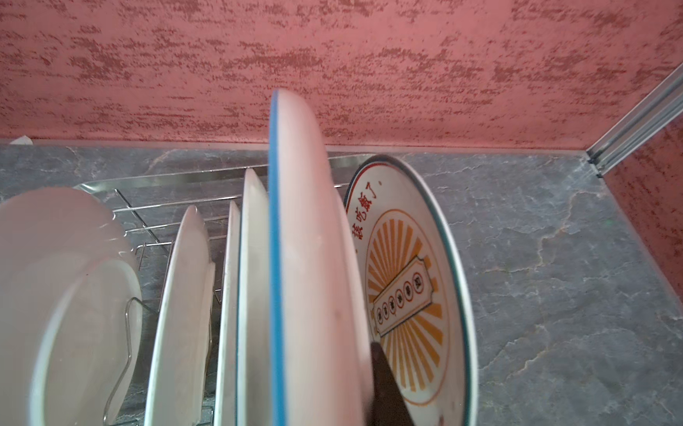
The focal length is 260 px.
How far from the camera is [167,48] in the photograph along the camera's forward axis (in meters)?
0.317

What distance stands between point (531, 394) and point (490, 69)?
1.170 ft

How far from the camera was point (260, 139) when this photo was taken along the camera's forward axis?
1.441 ft

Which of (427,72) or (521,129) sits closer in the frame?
(427,72)

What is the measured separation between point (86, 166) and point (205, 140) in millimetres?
168

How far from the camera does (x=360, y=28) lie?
0.299 meters

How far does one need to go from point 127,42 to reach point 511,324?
544 millimetres

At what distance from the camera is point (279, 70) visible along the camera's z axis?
0.340 meters

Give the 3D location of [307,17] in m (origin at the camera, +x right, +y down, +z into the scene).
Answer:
(-0.038, -0.203, 0.290)

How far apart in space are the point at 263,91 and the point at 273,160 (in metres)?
0.334

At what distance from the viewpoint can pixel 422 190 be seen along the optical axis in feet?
0.425

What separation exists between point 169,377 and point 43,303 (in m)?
0.078

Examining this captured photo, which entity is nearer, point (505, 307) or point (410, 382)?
point (410, 382)

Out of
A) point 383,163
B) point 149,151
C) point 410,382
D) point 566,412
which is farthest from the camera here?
point 149,151

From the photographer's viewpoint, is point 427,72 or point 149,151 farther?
point 149,151

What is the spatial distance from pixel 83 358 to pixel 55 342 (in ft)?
0.084

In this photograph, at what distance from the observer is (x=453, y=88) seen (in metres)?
0.363

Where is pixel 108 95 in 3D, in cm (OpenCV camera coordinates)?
(-33.1, -15.6, 37.4)

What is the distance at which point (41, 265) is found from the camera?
13.6 centimetres

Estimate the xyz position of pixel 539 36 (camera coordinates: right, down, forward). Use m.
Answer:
(0.237, -0.198, 0.309)

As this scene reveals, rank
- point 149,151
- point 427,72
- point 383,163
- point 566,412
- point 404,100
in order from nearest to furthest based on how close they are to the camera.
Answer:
point 383,163
point 566,412
point 427,72
point 404,100
point 149,151

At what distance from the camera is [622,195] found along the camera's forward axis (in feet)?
1.454

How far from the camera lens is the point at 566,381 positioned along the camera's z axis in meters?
0.270
